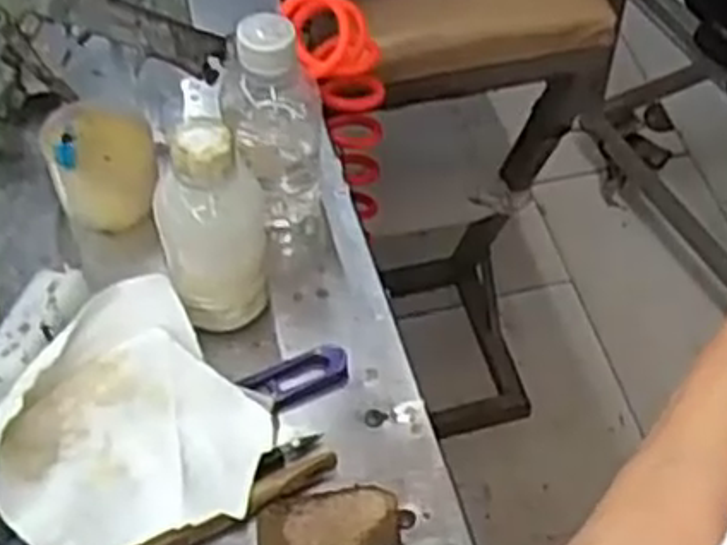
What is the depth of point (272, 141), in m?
0.612
